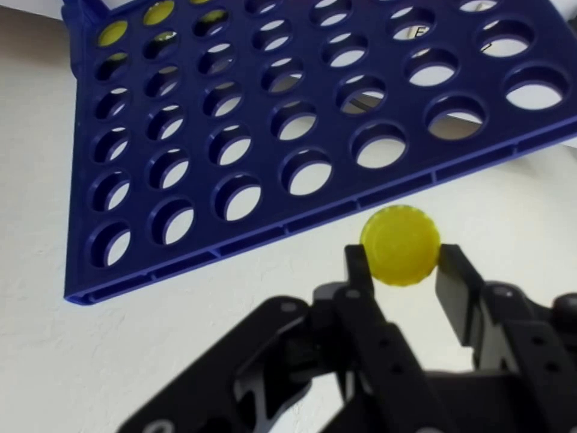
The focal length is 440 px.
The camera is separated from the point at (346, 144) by 7.7 in.
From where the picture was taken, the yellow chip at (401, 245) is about 6.4 in away.
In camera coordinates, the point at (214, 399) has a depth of 3.5 in.
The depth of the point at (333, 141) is 7.9 in.
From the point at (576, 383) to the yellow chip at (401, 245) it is 3.4 in.
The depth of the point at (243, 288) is 14.7 in.
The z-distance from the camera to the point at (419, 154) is 7.1 in.
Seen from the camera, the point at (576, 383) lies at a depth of 3.1 in.
